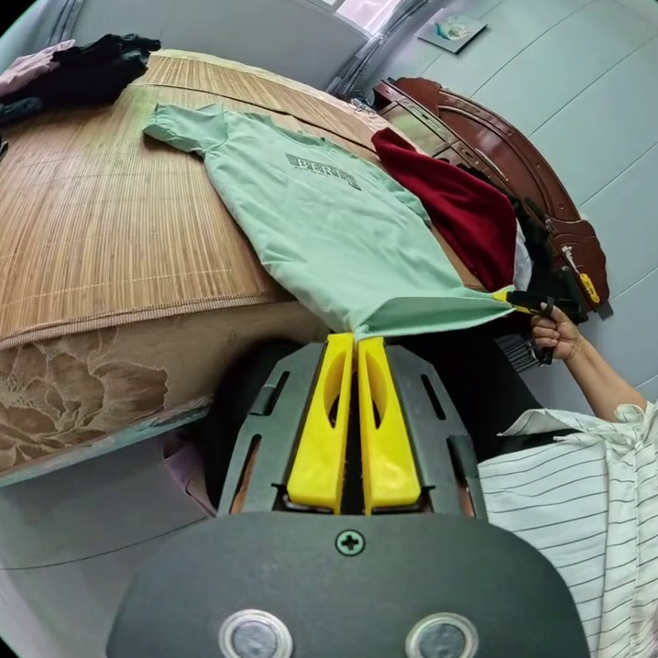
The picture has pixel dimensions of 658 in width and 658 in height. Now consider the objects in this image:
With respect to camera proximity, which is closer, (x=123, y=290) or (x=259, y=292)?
(x=123, y=290)

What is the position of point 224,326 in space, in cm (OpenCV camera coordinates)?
(-11.5, -0.3, 27.5)

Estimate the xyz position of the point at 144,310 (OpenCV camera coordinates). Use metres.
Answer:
(-0.173, -0.019, 0.208)

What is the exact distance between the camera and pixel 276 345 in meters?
0.328

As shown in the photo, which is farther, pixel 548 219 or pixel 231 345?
pixel 548 219

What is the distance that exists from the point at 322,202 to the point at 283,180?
0.079 meters

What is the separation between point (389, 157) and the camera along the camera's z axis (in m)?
0.903

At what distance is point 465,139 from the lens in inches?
58.46

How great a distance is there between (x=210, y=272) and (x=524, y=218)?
50.75 inches

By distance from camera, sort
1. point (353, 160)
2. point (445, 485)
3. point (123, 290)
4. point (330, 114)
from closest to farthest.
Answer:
point (445, 485) < point (123, 290) < point (353, 160) < point (330, 114)

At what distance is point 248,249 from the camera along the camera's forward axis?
0.315 metres

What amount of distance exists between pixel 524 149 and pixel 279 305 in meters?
2.073

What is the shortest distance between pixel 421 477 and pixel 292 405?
47 mm

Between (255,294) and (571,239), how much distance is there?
1.845m

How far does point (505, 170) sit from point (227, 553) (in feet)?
6.985

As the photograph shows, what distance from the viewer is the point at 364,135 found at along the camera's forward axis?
112.0 cm

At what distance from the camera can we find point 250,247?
1.043 feet

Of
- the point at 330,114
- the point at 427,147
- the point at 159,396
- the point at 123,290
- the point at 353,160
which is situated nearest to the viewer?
the point at 123,290

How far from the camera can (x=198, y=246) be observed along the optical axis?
278 millimetres

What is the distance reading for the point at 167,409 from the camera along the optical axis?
300 mm

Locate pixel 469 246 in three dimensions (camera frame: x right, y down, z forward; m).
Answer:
(0.489, -0.297, 0.799)

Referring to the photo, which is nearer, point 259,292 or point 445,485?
point 445,485

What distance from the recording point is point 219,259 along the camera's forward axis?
284 millimetres
